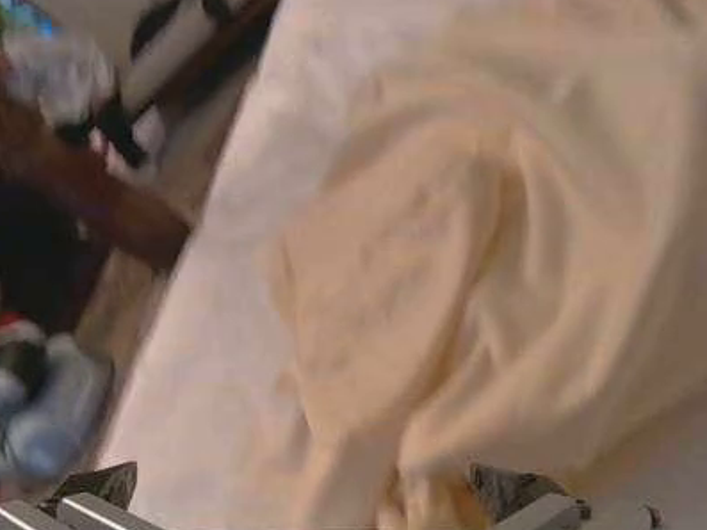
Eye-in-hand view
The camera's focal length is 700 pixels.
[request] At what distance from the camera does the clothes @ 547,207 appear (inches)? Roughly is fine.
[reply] 14in.
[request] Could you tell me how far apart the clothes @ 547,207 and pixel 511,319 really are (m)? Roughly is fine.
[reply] 0.06m.
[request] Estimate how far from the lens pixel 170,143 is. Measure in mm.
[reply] 4049mm.
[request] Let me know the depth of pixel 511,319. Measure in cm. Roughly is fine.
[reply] 34cm.
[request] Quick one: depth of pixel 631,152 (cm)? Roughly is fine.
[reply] 32cm.
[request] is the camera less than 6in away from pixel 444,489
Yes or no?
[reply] No.
